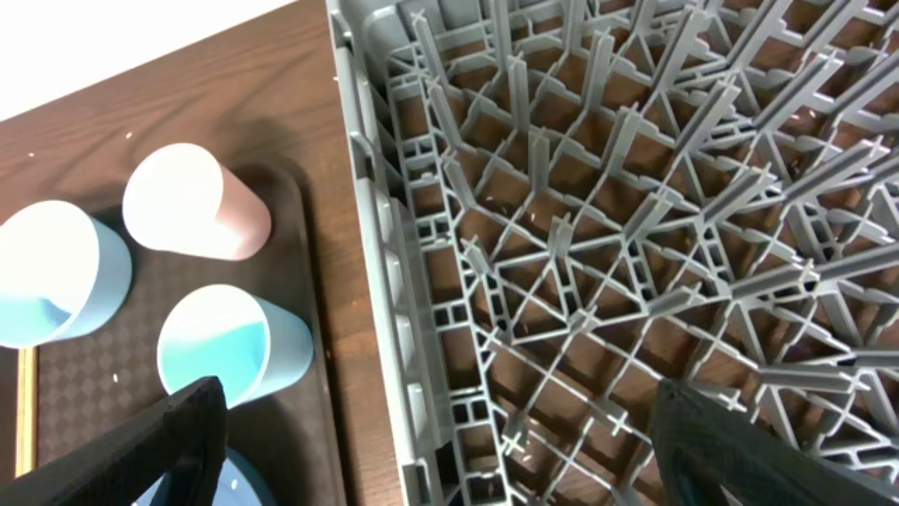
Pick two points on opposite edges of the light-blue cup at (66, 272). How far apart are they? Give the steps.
Actual span ≈ 11.6 cm
Opposite edges: (66, 203), (66, 338)
Apparent span = 338 - 203 = 135 px
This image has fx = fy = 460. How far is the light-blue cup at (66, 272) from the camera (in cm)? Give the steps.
Depth = focal length * actual span / apparent span = 460 * 11.6 / 135 = 39.5 cm
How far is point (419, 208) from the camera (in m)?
0.354
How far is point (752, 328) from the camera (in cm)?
28.3
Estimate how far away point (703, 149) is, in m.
0.316
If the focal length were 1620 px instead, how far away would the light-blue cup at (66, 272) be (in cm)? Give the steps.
Depth = focal length * actual span / apparent span = 1620 * 11.6 / 135 = 139.2 cm
